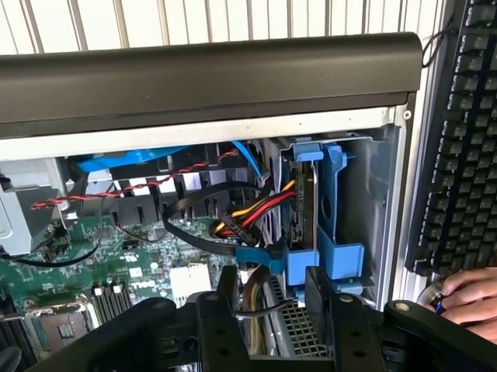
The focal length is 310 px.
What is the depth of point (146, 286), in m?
0.362
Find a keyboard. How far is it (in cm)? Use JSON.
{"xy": [453, 239], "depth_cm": 38.0}
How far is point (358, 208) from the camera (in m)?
0.244
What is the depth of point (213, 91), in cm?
15.3
